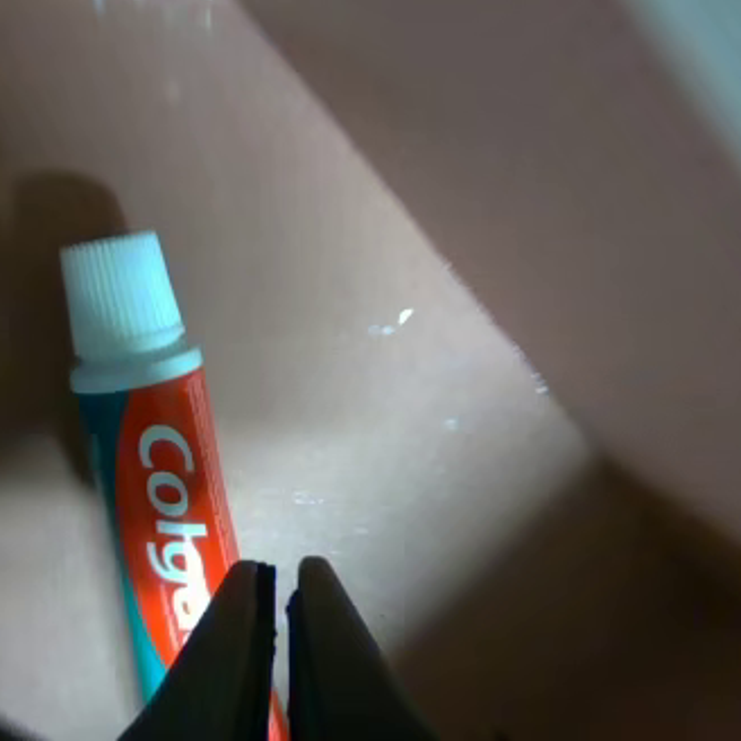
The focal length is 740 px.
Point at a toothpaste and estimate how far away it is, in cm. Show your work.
Position in the image: (136, 380)
Edges: (99, 475), (215, 448)
Apparent size = sqrt((215 - 99)^2 + (475 - 448)^2) = 119 px
Real size ≈ 1.8 cm
Distance = focal length * real size / apparent size = 740 * 1.8 / 119 = 11.2 cm
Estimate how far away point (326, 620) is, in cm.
7.4
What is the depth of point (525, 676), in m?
0.150
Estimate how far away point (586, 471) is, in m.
0.149
